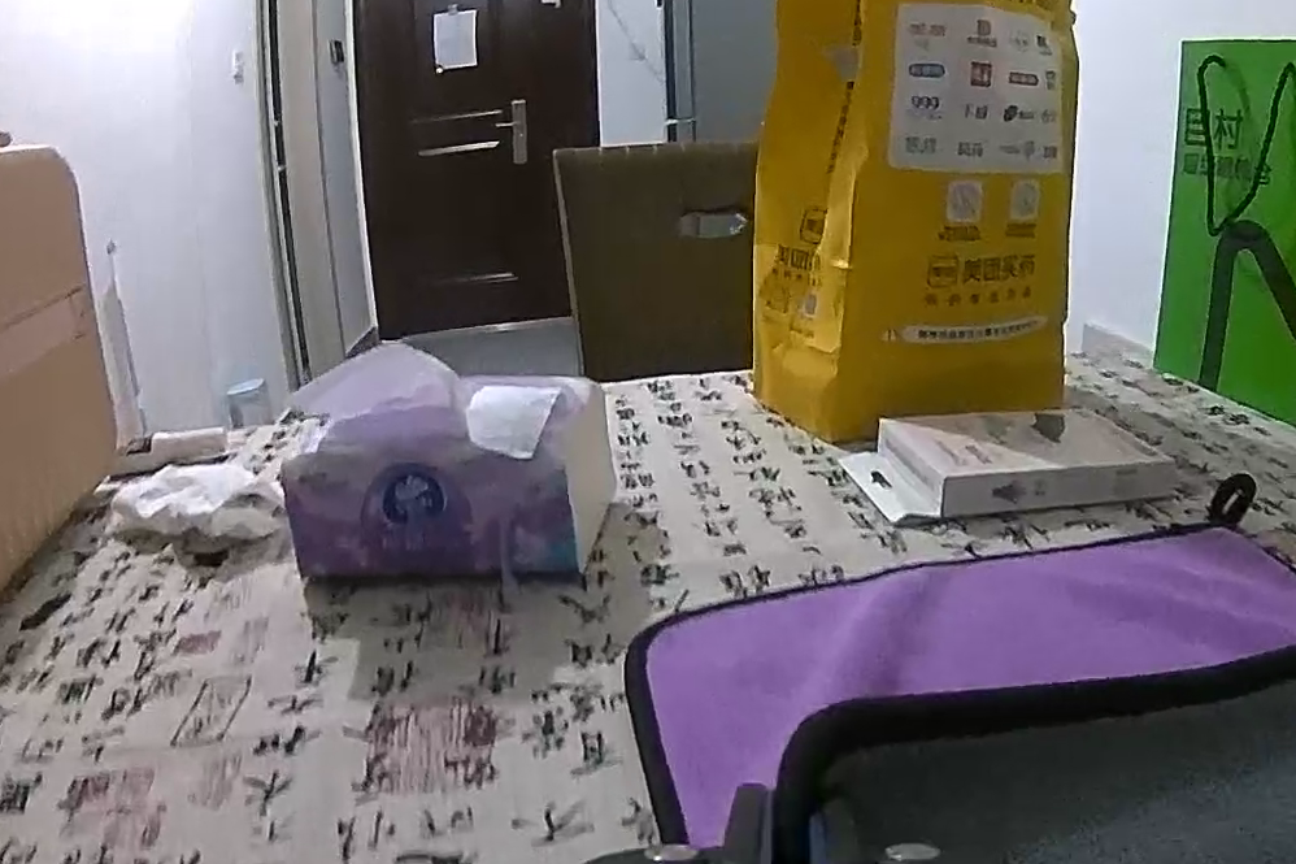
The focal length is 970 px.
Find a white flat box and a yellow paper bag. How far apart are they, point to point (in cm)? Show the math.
White flat box: at (1020, 467), depth ≈ 44.5 cm
Yellow paper bag: at (916, 174), depth ≈ 47.6 cm
Offset across the image ≈ 16.4 cm
Depth offset = 47.6 - 44.5 = 3.1 cm
Straight-line distance = √(offset across the image² + depth offset²) = √(16.4² + 3.1²) = 16.7 cm
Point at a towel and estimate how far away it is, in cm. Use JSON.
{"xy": [981, 642], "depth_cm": 33.6}
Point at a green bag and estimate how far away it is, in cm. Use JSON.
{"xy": [1279, 226], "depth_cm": 57.0}
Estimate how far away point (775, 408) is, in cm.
59.8
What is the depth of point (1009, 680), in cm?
31.3
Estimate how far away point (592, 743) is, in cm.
29.4
